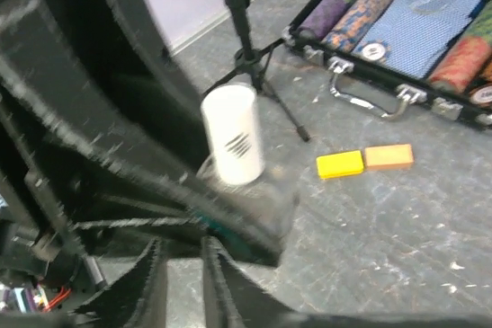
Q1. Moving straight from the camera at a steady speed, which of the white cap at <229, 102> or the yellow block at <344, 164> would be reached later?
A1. The yellow block

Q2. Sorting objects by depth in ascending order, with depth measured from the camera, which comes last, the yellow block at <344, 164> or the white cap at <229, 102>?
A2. The yellow block

